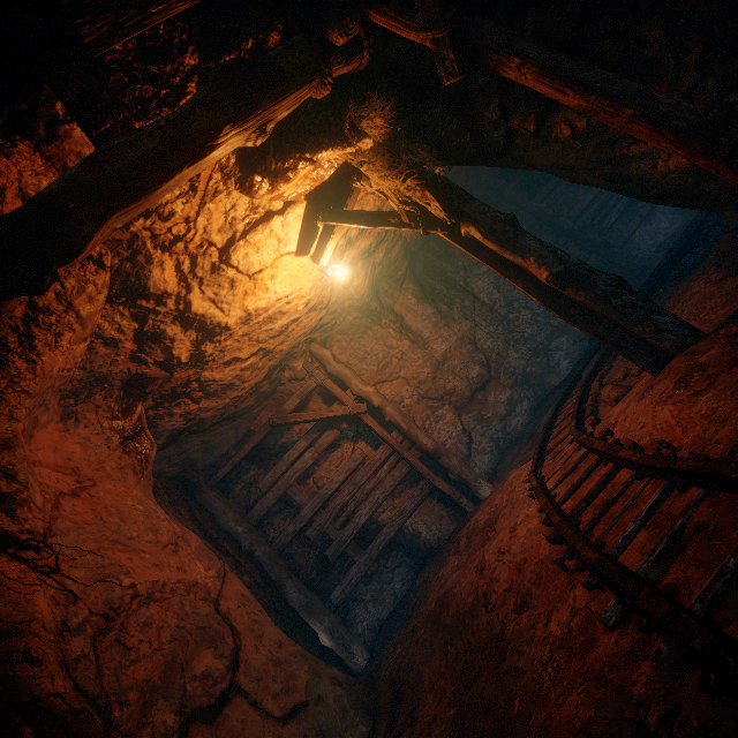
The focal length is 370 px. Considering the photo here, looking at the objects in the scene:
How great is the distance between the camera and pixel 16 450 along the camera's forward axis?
2.67 meters

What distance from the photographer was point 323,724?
3.54 metres

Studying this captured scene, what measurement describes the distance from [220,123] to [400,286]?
6.22 m

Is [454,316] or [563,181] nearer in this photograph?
[454,316]

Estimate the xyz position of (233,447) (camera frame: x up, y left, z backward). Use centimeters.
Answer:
(-170, 291, -793)

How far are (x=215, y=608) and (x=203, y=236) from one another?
4062mm

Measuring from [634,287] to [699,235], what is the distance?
2.22 m

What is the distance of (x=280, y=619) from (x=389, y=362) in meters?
5.18

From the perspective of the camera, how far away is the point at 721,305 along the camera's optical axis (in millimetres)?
3744

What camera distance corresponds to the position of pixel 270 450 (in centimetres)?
790

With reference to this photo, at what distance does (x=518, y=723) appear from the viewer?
207 cm

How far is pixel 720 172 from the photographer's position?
2.08 m

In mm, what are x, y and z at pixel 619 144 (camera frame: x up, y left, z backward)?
(1771, -1981, -2914)

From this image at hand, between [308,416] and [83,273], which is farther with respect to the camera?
[308,416]

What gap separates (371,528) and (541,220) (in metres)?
8.89

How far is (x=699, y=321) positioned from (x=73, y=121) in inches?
228

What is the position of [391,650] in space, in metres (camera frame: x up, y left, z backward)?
(-3.60, -0.29, -4.71)

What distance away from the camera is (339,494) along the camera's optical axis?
700cm

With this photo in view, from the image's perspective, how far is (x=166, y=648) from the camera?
3.16 m

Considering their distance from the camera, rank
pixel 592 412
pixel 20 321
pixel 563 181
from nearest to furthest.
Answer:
1. pixel 20 321
2. pixel 592 412
3. pixel 563 181

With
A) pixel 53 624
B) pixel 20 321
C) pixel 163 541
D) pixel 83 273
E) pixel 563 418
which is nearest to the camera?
pixel 53 624

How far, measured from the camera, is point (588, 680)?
1736mm

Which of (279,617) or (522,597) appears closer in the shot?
(522,597)
